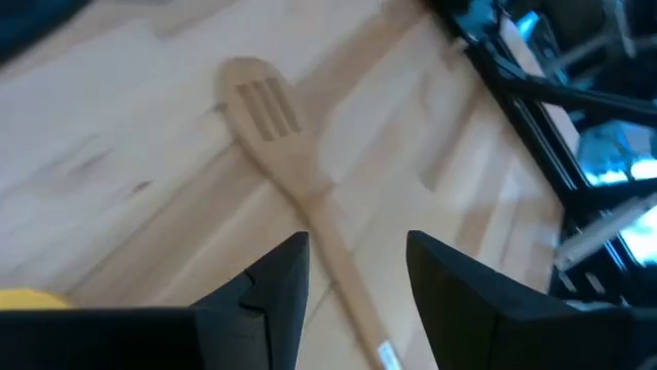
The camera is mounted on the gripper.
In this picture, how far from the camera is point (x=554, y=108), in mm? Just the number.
505
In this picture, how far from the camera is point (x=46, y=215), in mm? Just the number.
164
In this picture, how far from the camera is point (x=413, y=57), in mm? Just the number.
362
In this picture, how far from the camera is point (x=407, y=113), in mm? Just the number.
336
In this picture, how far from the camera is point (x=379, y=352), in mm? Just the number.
257
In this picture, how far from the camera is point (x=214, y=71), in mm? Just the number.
229
